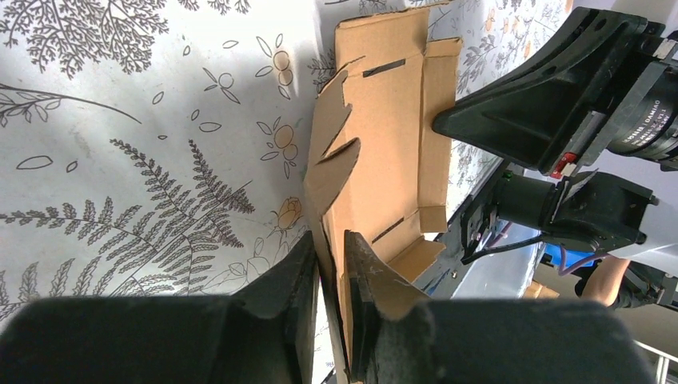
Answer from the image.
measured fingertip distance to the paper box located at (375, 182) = 9.8 cm.
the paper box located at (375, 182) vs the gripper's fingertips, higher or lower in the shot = Higher.
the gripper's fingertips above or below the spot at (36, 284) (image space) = Above.
